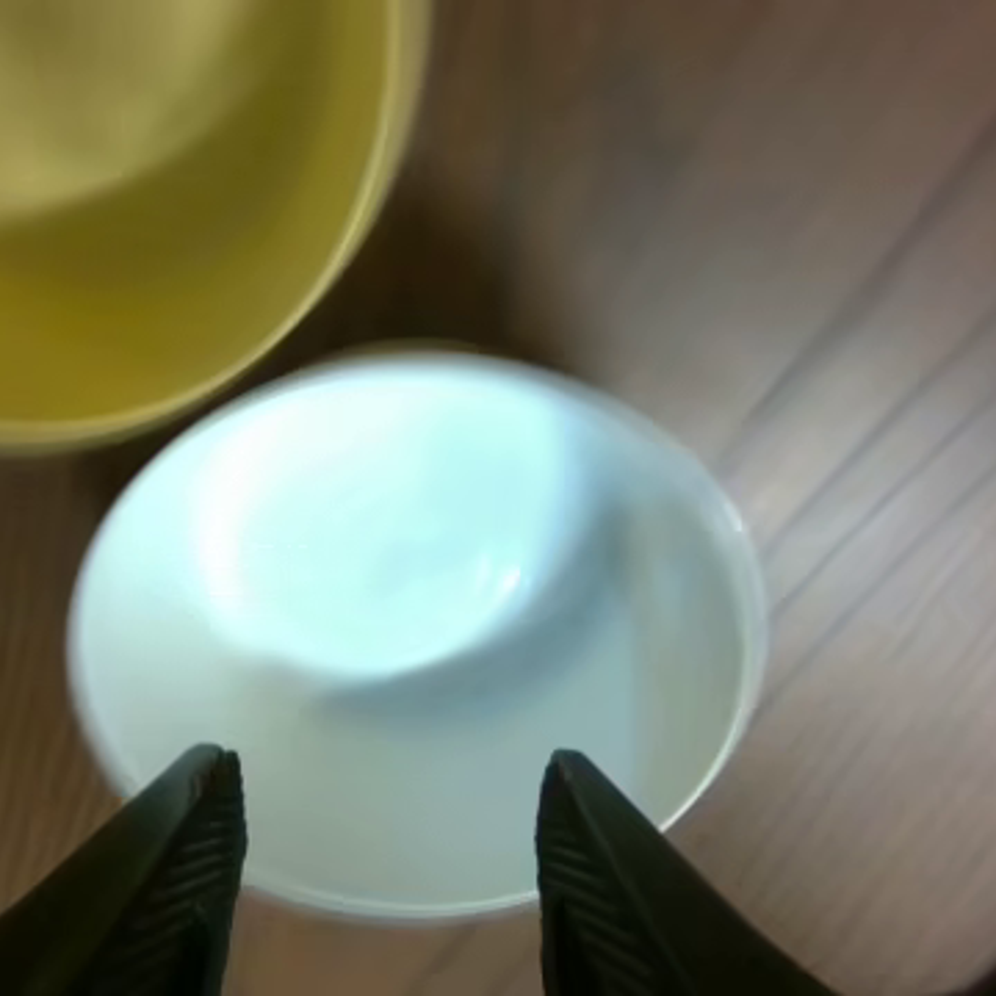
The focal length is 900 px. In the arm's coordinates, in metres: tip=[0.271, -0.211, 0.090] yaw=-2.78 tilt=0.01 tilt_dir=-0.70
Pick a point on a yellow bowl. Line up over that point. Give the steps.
Yellow bowl: at (29, 336)
Spot straight below the gripper: (384, 462)
Error right in the picture ≈ -0.063 m
Error up in the picture ≈ 0.031 m
Picture right, in the arm's axes = (cos(yaw), sin(yaw)) = (cos(-2.78), sin(-2.78)) = (-0.935, -0.354)
Picture up, in the arm's axes = (-sin(yaw), cos(yaw)) = (0.354, -0.935)
Move = error right × picture right + error up × picture up = -0.063 × (-0.935, -0.354) + 0.031 × (0.354, -0.935) = (0.070, -0.007) m
New position = tip + move = (0.271, -0.211) + (0.070, -0.007) = (0.341, -0.218) m
Length of the move = √(0.070² + (-0.007)²) = 0.070 m
Already lined up (within 0.02 m)? 0.070 ≥ 0.02, so no
